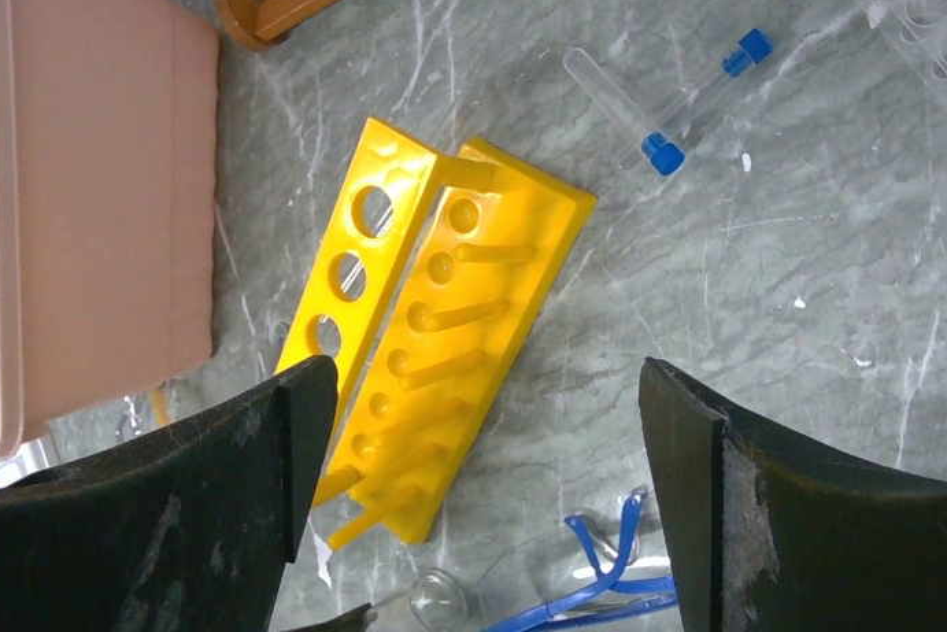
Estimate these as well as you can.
In terms of the image's left and right, which way does the pink tub @ (65,172) go to reach the yellow holed rack @ (513,214)? -> right
If the camera-carrying gripper advances 30 centimetres, do the fingertips stop short of the point even with the yellow holed rack @ (513,214)? -> no
